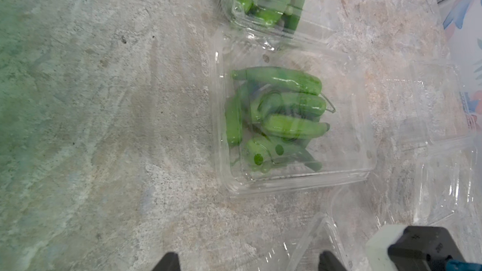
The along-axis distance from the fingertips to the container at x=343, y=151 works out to 211 millimetres.
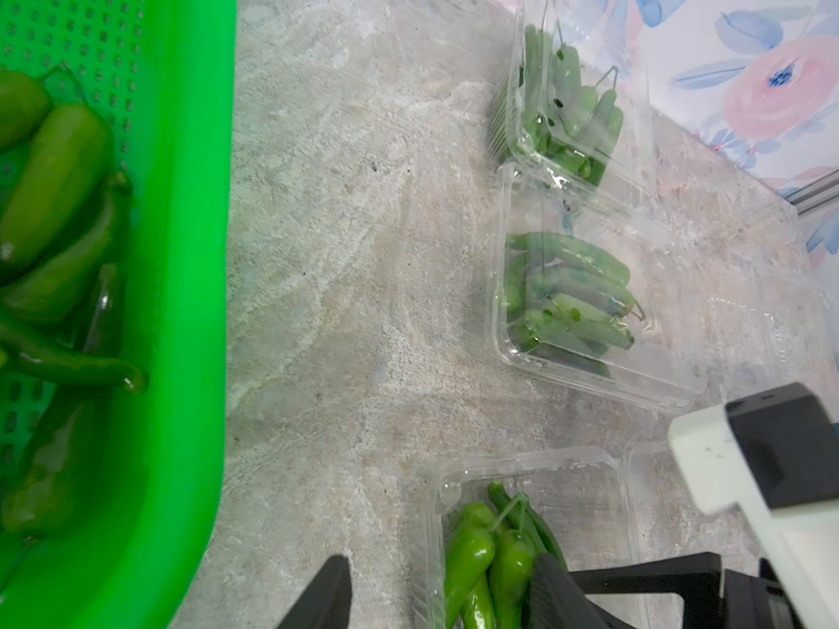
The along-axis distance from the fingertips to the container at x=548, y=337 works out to 156 millimetres.
